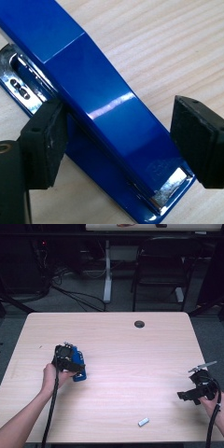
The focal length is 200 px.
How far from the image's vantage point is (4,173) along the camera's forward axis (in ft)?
0.181

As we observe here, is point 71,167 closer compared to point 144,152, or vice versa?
point 144,152

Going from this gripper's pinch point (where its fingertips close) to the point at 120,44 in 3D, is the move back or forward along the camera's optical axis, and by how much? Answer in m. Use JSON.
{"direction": "forward", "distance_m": 0.033}

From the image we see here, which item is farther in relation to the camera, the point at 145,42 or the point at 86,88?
the point at 145,42

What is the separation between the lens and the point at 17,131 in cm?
12.2

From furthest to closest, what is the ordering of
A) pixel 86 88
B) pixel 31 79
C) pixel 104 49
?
pixel 104 49
pixel 31 79
pixel 86 88

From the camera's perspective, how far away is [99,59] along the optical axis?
81 mm

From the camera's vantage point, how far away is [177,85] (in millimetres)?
142

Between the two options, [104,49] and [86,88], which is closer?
[86,88]

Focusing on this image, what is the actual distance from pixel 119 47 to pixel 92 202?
0.103 metres

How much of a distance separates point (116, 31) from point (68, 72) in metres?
0.085

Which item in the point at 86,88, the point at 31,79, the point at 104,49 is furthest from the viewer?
the point at 104,49

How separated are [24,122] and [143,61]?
89 millimetres

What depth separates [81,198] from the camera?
11.7cm

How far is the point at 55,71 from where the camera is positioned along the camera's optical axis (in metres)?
0.075

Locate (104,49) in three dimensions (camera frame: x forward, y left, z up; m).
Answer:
(0.142, 0.005, 0.043)

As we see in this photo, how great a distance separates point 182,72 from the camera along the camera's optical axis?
14.5 cm

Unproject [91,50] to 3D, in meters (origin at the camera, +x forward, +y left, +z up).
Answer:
(0.080, 0.008, 0.024)

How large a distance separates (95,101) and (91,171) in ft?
0.145

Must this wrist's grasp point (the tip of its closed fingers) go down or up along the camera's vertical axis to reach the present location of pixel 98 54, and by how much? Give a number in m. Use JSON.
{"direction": "up", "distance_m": 0.025}

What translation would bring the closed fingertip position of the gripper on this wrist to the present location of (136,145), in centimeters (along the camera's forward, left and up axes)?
(-2.8, -0.3, -1.2)

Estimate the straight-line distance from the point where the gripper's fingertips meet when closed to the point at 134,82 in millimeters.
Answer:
36

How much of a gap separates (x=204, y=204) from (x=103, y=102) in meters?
0.097

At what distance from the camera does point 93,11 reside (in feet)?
0.485

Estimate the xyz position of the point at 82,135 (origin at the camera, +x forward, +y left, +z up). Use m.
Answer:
(0.104, 0.015, -0.012)

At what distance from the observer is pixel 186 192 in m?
0.126
